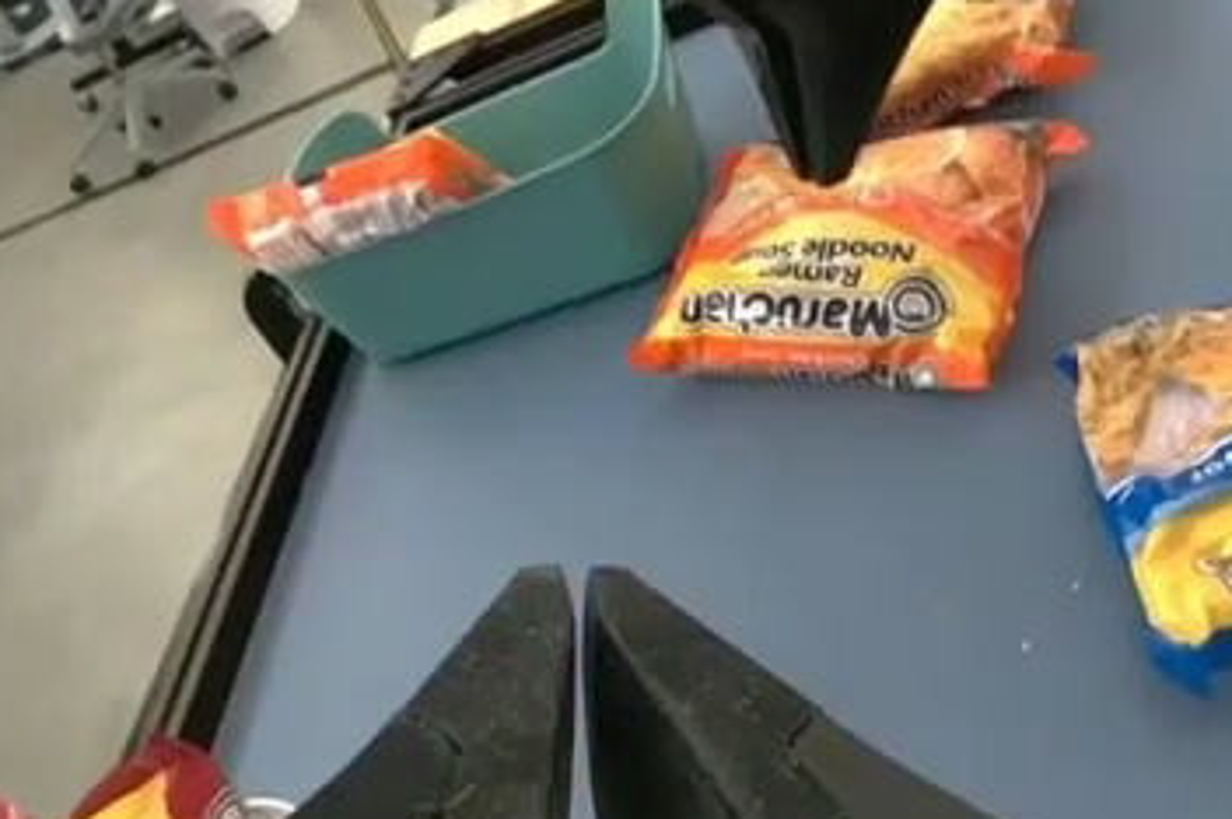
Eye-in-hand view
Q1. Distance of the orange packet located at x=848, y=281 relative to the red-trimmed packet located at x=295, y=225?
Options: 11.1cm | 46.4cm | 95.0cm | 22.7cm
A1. 22.7cm

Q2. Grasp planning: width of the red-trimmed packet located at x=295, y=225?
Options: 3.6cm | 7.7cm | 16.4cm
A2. 3.6cm

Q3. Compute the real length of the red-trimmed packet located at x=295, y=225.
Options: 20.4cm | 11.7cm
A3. 11.7cm

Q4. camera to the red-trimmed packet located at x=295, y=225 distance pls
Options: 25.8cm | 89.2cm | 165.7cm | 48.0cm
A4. 48.0cm

